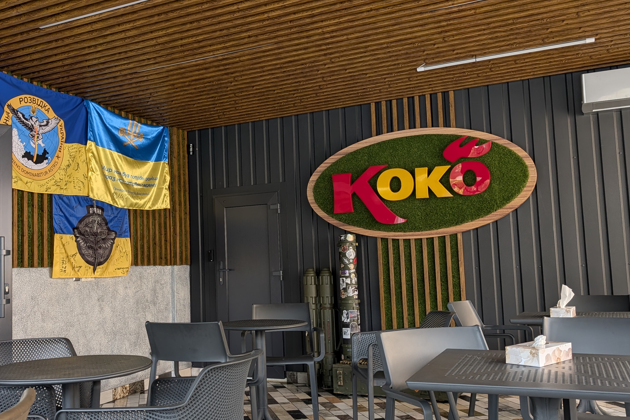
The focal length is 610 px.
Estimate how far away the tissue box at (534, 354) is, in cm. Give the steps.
Endpoints: (505, 355), (571, 354)
Actual span ≈ 21.8 cm
Span in the image = √((571 - 505)² + (355 - 354)²) = 66 px
Distance from the camera = focal length × actual span / span in the image = 610 × 21.8 / 66 = 201.5 cm
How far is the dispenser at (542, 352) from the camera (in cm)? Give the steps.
Endpoints: (505, 351), (572, 351)
Actual span ≈ 21.9 cm
Span in the image = 572 - 505 = 67 px
Distance from the camera = focal length × actual span / span in the image = 610 × 21.9 / 67 = 199.4 cm
